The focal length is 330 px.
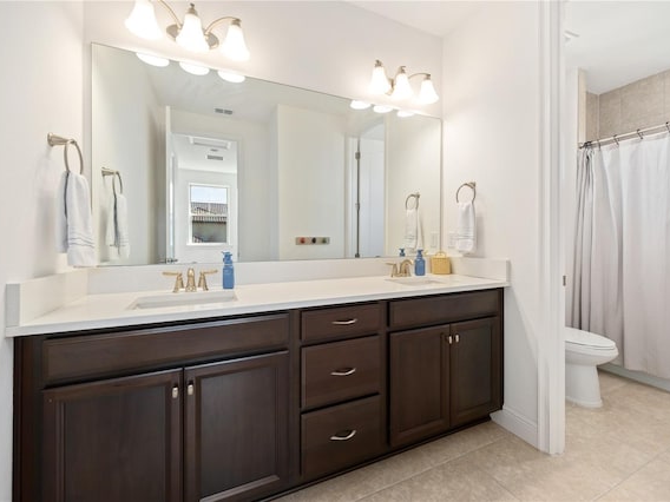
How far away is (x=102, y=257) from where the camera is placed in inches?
61.8

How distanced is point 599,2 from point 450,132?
117cm

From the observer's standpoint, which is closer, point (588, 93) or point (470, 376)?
point (470, 376)

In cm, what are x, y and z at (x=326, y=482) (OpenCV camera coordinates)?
(-4, 105, 149)

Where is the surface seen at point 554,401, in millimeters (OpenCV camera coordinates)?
(1136, 775, 1653)

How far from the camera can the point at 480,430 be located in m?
1.87

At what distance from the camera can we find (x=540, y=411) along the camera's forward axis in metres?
1.68

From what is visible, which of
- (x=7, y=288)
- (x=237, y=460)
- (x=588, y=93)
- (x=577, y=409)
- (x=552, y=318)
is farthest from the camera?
(x=588, y=93)

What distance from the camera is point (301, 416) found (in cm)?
136

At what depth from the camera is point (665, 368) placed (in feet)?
7.45

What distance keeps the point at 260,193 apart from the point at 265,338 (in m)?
0.91

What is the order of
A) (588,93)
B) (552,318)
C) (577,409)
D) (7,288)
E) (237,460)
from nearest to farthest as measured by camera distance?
(7,288) < (237,460) < (552,318) < (577,409) < (588,93)

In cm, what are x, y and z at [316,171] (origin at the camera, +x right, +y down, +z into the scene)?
(-11, -49, 204)

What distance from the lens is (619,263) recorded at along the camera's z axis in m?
2.57

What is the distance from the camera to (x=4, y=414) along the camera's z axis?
972mm

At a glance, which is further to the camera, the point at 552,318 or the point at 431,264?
the point at 431,264

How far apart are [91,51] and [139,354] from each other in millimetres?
1407

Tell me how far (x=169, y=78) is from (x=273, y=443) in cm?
180

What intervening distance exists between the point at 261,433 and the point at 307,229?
44.2 inches

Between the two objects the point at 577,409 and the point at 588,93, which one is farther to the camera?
the point at 588,93

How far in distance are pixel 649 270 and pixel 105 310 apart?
3.40 m

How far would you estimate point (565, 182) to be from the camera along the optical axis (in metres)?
1.63

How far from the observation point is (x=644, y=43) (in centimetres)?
242
